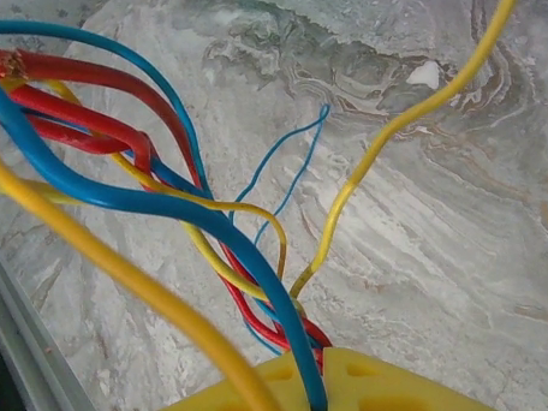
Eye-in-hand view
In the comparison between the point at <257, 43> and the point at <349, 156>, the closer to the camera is the point at <349, 156>.
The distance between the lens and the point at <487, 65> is 24.4 centimetres.
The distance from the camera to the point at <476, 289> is 20.6 centimetres.
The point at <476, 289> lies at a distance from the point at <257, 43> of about 26.4 centimetres.
